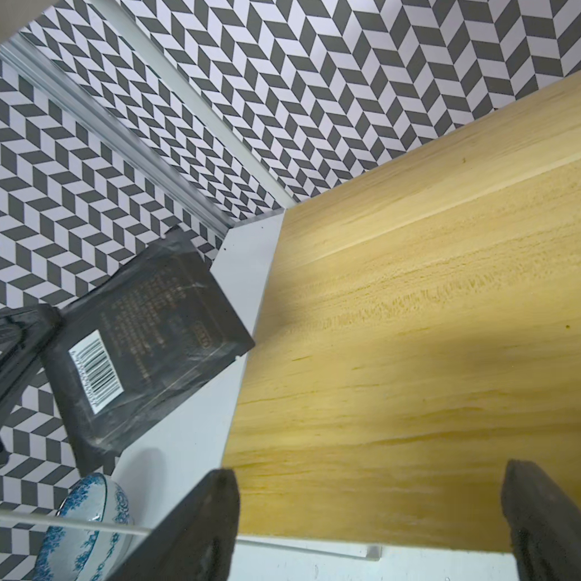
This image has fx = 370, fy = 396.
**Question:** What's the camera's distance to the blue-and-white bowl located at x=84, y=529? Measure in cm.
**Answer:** I'd say 7.0 cm.

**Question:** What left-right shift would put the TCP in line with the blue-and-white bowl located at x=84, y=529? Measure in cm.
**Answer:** Close to 4.8 cm left.

